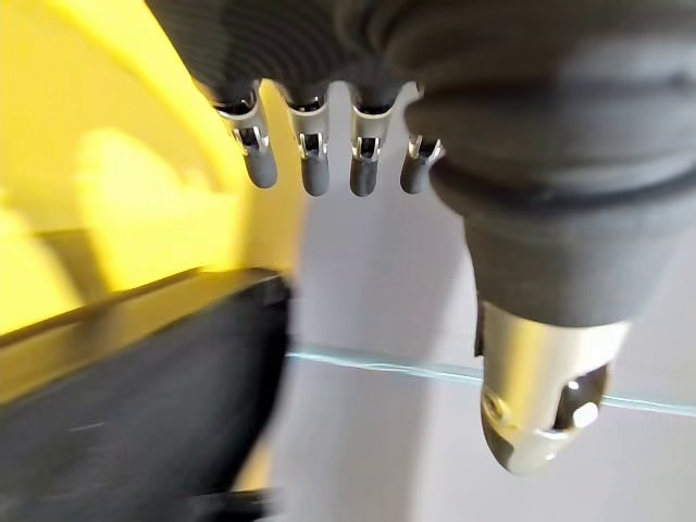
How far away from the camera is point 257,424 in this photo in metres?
0.220

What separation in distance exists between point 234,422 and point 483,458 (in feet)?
2.158

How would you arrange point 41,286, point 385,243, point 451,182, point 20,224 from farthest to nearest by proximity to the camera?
1. point 385,243
2. point 41,286
3. point 20,224
4. point 451,182

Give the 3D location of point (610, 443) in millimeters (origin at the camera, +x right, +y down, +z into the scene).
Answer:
(531, 364, 694)

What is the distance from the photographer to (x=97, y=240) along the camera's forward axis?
0.126m

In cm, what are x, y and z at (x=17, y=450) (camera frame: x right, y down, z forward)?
(-8.0, 4.2, 7.4)

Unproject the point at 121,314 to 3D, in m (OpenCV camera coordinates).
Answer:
(-0.093, 0.017, 0.128)

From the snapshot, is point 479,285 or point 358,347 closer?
point 479,285

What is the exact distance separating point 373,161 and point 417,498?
29.78 inches

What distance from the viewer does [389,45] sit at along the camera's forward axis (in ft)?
0.170

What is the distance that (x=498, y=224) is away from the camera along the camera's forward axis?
0.206 feet

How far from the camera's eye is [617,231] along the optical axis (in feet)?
0.205

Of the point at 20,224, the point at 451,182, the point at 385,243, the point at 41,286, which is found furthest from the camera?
the point at 385,243

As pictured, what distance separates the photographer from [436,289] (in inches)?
25.44

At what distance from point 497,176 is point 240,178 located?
0.607 ft

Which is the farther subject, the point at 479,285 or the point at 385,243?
the point at 385,243

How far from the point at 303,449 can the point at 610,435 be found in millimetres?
642

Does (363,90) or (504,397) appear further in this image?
(504,397)

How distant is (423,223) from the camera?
63.3 cm

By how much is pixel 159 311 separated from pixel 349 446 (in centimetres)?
62.5

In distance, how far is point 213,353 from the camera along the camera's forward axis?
164mm

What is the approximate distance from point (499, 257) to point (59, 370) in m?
0.117

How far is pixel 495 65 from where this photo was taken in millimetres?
47
